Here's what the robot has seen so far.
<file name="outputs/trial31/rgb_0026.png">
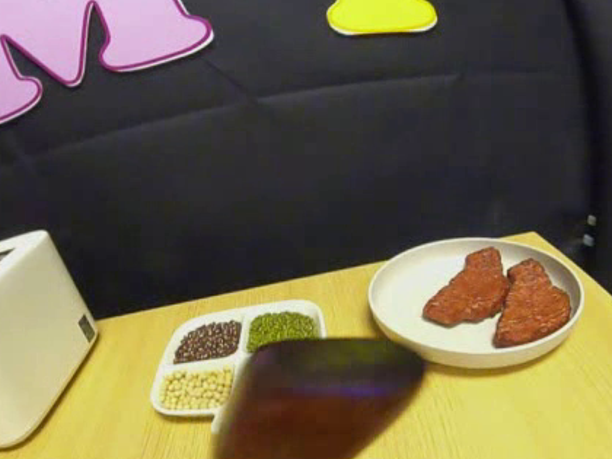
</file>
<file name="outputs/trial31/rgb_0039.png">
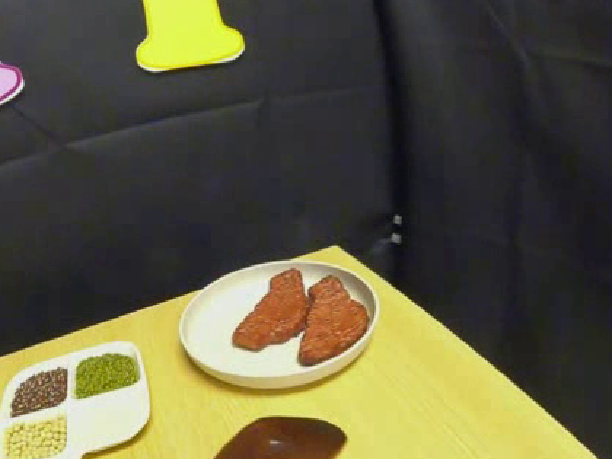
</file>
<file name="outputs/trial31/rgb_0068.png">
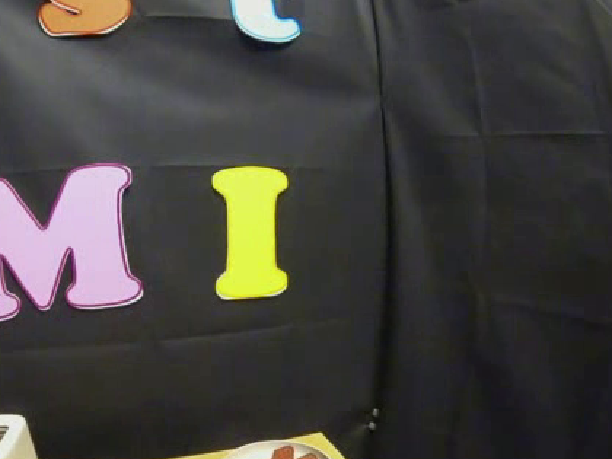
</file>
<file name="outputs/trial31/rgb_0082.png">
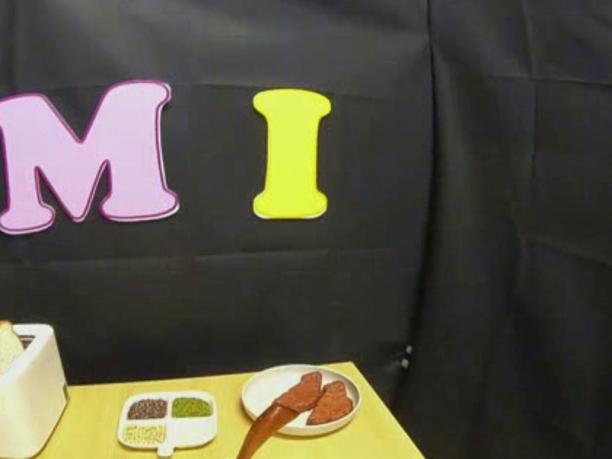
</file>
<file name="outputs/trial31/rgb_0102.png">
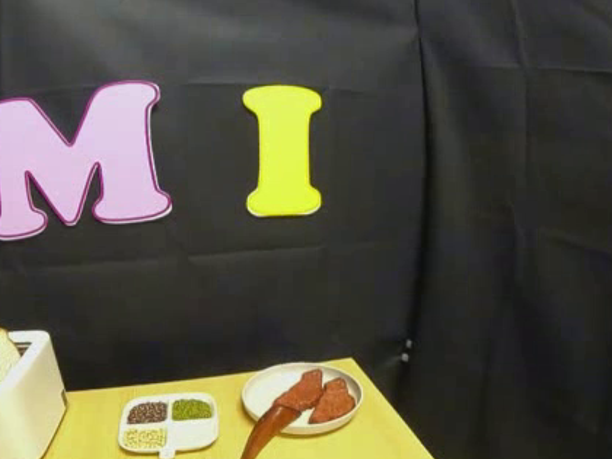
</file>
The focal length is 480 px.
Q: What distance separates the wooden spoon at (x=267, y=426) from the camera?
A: 41.9 centimeters
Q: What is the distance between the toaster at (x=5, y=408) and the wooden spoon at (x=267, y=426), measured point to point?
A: 36.5 centimeters
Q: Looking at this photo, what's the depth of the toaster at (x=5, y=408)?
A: 47.6 centimeters
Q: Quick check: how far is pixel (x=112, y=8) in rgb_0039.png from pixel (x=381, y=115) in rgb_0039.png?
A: 46.8 centimeters
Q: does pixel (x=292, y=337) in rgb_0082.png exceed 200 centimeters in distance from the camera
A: no
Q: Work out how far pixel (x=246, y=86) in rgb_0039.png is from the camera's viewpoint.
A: 65.4 centimeters
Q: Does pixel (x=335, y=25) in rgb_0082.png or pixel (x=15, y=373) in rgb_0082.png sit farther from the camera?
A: pixel (x=335, y=25) in rgb_0082.png
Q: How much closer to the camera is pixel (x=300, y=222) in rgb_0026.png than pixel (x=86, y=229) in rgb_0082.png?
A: 17.1 centimeters
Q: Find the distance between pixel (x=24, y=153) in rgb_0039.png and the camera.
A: 51.4 centimeters
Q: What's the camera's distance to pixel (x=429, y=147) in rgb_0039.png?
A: 78.4 centimeters
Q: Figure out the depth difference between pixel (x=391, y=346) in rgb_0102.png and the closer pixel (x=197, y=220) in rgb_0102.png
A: 22.5 centimeters
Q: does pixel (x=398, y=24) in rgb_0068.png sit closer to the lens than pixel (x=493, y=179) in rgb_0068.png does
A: no
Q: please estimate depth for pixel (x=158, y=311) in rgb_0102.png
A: 87.4 centimeters
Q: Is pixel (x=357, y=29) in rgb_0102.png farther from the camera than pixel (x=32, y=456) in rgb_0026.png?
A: yes
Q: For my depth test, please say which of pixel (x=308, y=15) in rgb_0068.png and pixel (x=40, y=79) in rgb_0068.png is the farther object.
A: pixel (x=308, y=15) in rgb_0068.png
